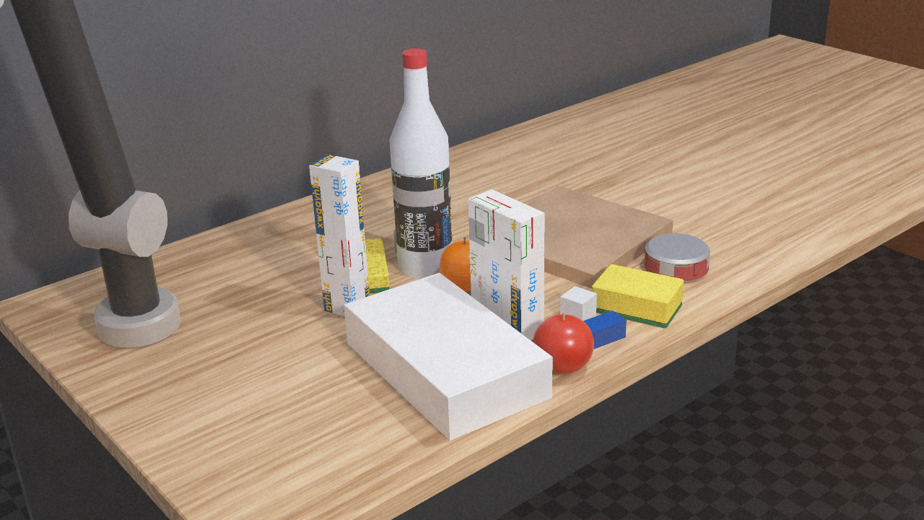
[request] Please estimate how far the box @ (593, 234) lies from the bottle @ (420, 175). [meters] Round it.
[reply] 0.3
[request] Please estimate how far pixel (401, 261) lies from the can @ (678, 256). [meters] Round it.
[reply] 0.4
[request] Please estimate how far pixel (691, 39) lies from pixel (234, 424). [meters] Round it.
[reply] 1.4
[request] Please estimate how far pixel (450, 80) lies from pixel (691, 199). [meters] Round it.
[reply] 0.5
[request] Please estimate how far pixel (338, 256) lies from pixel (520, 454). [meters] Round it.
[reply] 1.1
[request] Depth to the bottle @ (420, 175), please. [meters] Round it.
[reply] 1.4
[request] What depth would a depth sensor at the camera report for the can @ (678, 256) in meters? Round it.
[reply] 1.4
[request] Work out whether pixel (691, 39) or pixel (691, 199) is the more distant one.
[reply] pixel (691, 39)
